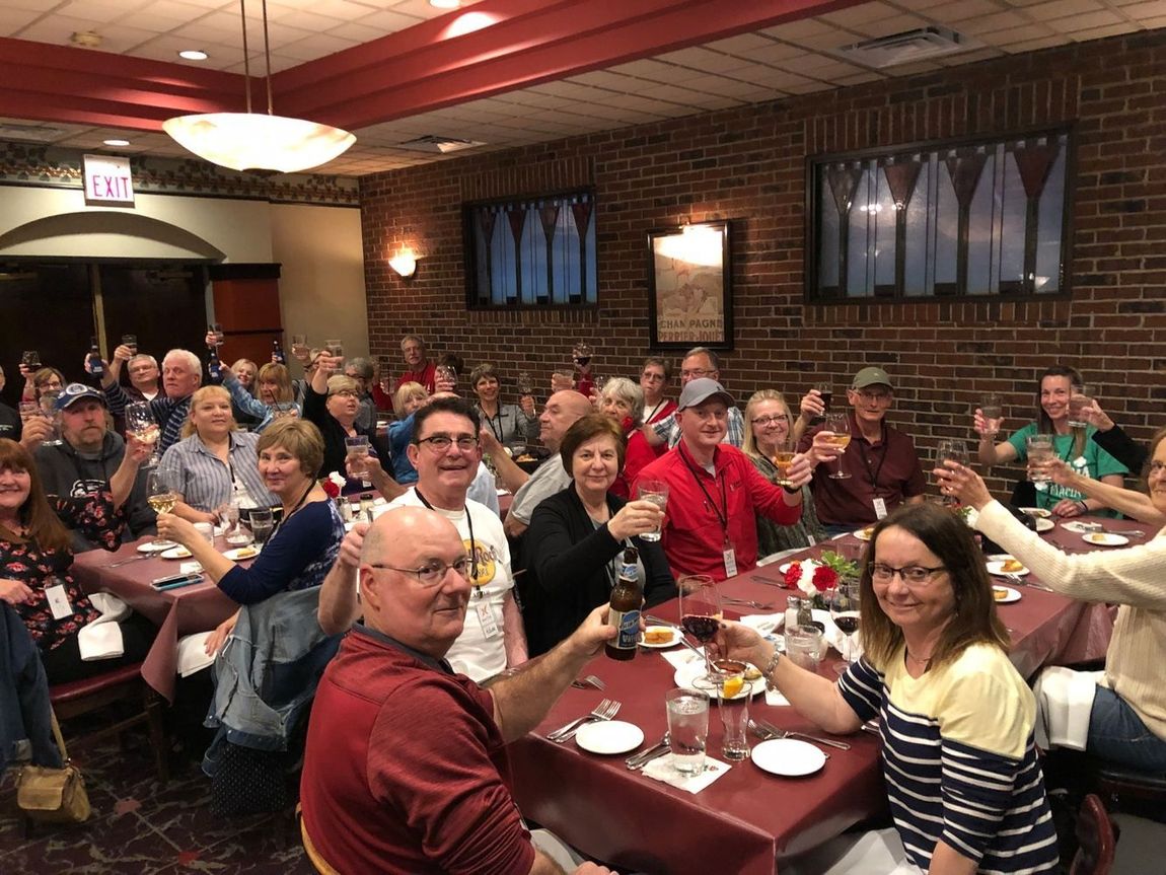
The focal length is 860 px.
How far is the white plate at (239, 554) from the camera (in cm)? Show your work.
Edges: (224, 556), (259, 549)
True span ≈ 14.6 cm
Span in pixels = √((259 − 224)² + (556 − 549)²) = 36 px
Depth = focal length × true span ÷ span in pixels = 860 × 14.6 ÷ 36 = 348.8 cm
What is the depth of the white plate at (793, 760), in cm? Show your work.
Edges: (750, 752), (825, 763)
True span ≈ 16.3 cm
Span in pixels = √((825 − 750)² + (763 − 752)²) = 76 px
Depth = focal length × true span ÷ span in pixels = 860 × 16.3 ÷ 76 = 184.4 cm
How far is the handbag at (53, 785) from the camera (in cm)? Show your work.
Edges: (51, 720), (91, 812)
True span ≈ 34.4 cm
Span in pixels = √((91 − 51)² + (812 − 720)²) = 100 px
Depth = focal length × true span ÷ span in pixels = 860 × 34.4 ÷ 100 = 295.8 cm
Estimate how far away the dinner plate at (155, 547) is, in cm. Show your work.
Edges: (137, 551), (173, 542)
True span ≈ 16.0 cm
Span in pixels = √((173 − 137)² + (551 − 542)²) = 37 px
Depth = focal length × true span ÷ span in pixels = 860 × 16.0 ÷ 37 = 371.9 cm
